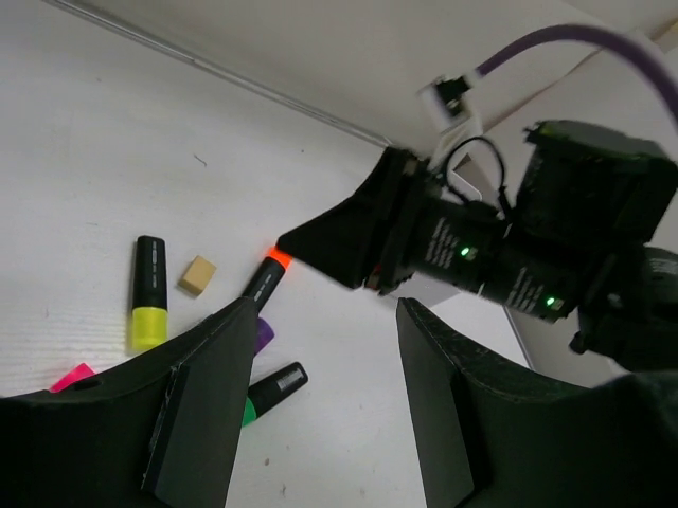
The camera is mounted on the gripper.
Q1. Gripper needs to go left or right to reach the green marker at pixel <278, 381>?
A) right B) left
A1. B)

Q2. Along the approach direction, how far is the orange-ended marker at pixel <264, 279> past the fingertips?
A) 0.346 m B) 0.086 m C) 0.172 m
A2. C)

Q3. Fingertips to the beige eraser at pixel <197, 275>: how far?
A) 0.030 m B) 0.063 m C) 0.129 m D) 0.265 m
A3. D)

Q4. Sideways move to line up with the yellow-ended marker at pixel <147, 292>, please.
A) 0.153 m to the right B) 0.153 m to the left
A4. B)

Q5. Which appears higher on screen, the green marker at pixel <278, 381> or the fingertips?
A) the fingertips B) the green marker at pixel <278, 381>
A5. A)

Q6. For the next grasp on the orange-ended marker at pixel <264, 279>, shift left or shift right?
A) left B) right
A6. A)

